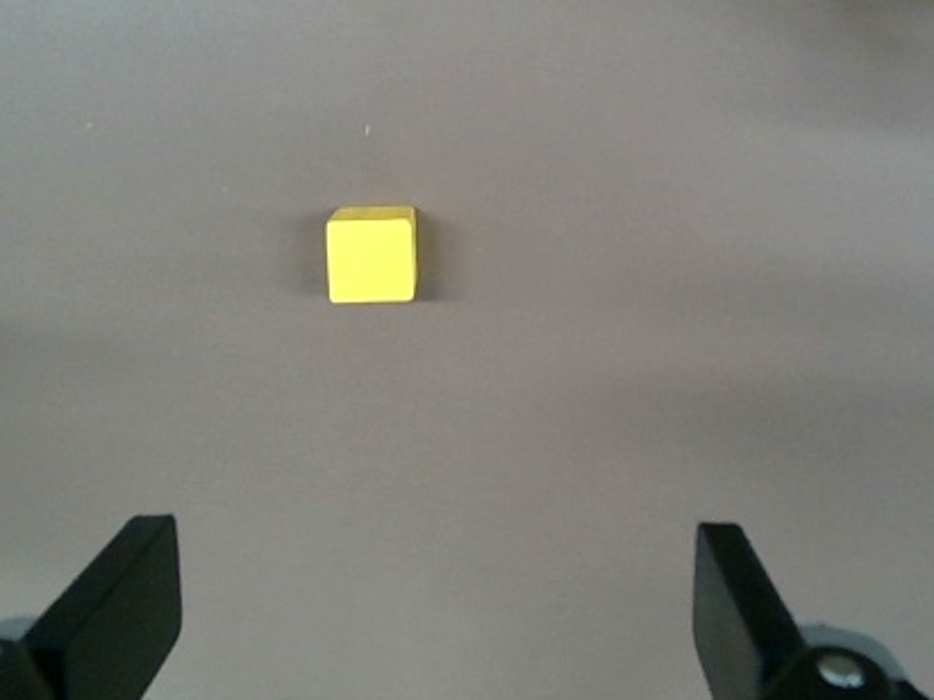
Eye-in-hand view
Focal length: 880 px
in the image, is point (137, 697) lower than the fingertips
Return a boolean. True.
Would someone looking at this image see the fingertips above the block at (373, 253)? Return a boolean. False.
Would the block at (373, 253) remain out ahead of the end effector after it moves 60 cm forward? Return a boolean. False
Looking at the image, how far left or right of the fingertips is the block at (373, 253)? About 61 mm to the left, I think.
